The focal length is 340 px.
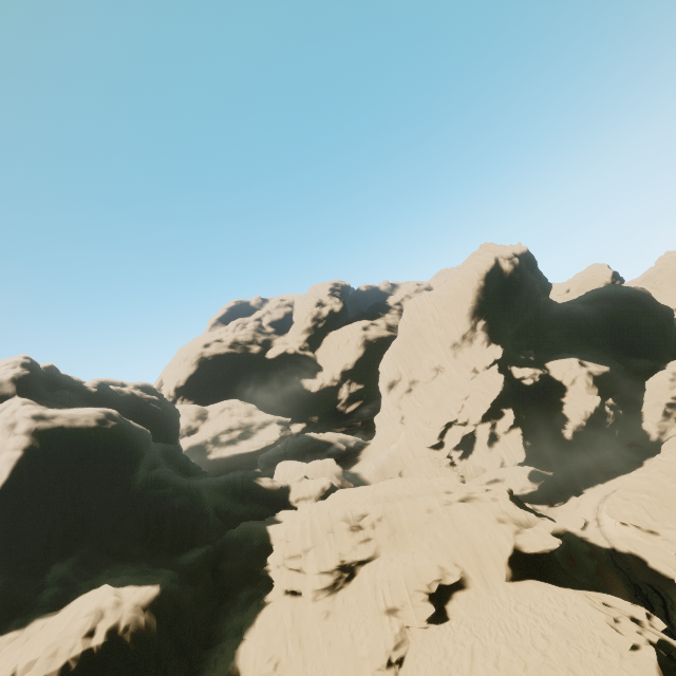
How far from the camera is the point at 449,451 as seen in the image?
6241 cm

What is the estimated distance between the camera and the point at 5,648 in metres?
19.8

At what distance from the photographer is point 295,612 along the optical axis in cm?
2344

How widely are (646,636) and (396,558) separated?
13662 millimetres

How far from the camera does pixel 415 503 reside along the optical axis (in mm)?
28562

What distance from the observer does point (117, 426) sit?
37.6 meters

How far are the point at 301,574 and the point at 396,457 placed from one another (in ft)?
152

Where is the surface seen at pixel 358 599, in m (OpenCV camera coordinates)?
(1.40, 17.74, 22.94)

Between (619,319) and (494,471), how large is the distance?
147ft

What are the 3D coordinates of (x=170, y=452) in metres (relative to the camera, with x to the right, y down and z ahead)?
(-25.68, 17.58, 51.84)

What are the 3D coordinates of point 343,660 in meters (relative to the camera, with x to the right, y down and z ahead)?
(0.33, 18.44, 19.31)

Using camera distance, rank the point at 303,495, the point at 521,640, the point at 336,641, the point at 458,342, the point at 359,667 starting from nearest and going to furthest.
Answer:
the point at 521,640, the point at 359,667, the point at 336,641, the point at 303,495, the point at 458,342

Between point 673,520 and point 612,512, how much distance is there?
7.29m

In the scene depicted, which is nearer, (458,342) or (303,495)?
(303,495)

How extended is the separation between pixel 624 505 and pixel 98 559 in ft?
179

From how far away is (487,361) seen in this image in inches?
2574

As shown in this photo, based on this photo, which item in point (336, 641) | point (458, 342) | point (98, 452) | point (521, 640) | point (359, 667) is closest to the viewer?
point (521, 640)

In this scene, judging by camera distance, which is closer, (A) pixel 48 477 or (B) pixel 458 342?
(A) pixel 48 477

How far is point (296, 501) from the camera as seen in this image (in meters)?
49.6

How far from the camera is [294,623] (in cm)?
2281

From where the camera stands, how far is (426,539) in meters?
25.3

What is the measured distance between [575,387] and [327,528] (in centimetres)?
5238

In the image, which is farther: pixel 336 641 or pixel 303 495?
pixel 303 495
